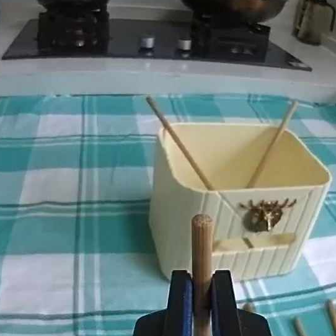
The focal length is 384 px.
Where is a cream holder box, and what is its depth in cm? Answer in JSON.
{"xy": [240, 195], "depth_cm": 32.6}
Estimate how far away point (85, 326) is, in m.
0.324
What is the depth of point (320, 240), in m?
0.473
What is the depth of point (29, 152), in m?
0.542
